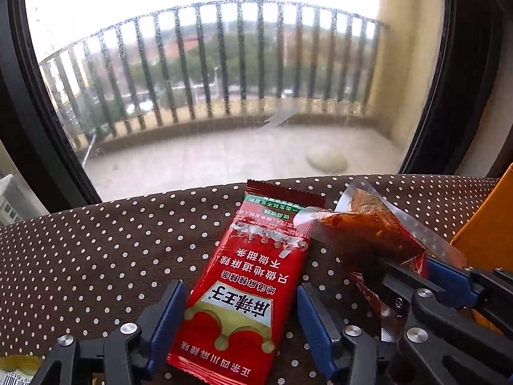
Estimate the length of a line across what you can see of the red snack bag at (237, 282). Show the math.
True size: about 5.0 cm
Edges: (203, 272), (292, 300)
Size in the image = sqrt((292 - 203)^2 + (300 - 272)^2) = 93 px
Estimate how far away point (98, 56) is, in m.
0.209
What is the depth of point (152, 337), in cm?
6.9
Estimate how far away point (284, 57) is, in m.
0.264
